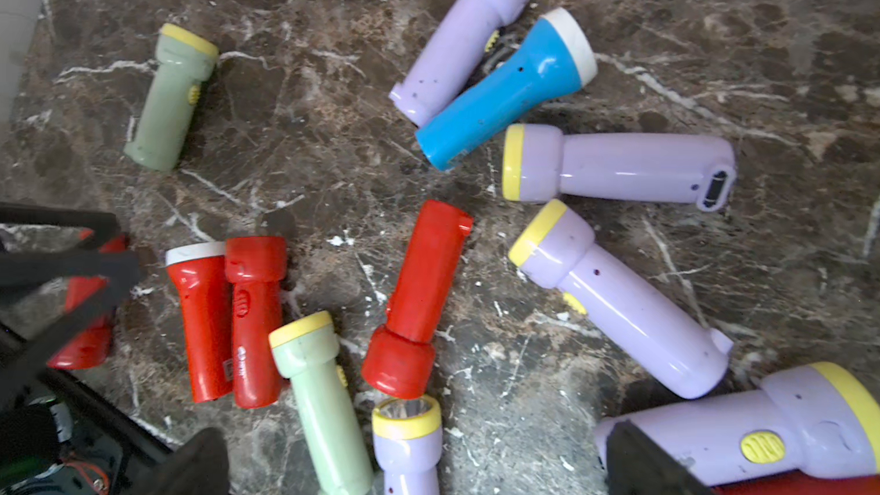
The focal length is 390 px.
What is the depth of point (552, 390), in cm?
25.4
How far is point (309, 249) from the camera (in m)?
0.33
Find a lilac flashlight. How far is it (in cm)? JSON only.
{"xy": [559, 256], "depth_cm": 22.0}
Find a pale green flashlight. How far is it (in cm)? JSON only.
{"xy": [187, 55], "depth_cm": 34.4}
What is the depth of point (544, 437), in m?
0.25
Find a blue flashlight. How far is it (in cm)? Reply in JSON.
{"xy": [551, 67], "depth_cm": 23.3}
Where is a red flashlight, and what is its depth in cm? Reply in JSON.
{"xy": [396, 370], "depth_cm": 24.6}
